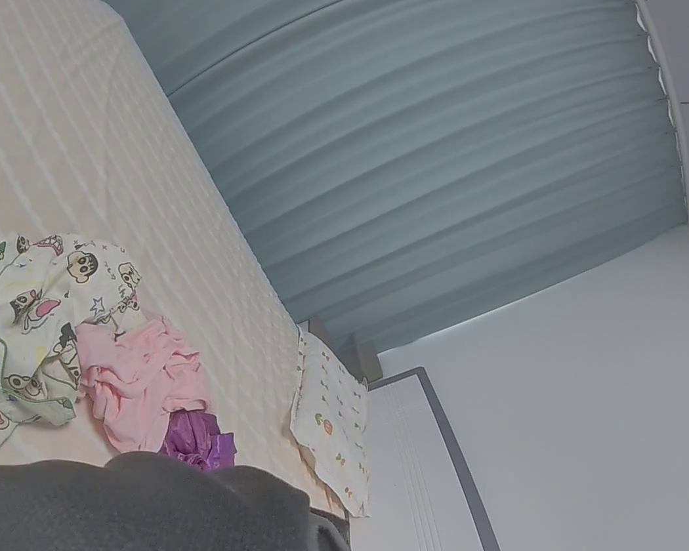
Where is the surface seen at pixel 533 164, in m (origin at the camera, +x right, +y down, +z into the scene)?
(0.972, -0.591, 1.674)

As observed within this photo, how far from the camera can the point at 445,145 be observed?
1632mm

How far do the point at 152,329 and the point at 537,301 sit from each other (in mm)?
1883

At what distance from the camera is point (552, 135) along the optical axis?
163.5 centimetres

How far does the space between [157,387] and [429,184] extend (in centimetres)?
157.3

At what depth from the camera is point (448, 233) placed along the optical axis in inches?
69.46

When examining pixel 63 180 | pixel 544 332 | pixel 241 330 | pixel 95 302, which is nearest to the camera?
pixel 95 302

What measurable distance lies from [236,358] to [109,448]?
46.8cm

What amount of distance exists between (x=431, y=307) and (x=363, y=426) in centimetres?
83.0

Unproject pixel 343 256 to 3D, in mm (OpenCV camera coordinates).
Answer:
(-4, -97, 1771)

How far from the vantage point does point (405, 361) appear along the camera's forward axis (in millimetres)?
1754

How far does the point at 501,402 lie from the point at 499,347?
37.9 cm

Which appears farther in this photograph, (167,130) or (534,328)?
(534,328)

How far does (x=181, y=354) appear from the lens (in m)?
0.49

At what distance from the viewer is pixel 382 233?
174.7 centimetres

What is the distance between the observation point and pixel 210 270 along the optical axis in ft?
2.90

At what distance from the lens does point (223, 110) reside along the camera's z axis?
151.7 centimetres

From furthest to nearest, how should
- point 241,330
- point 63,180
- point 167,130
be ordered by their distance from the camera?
point 167,130 > point 241,330 > point 63,180

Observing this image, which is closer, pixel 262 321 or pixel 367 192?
pixel 262 321

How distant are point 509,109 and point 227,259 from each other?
1.52 meters

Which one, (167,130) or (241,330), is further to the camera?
(167,130)

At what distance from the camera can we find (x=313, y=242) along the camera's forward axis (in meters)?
1.74

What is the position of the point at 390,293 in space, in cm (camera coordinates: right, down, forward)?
(24.6, 9.3, 185.2)
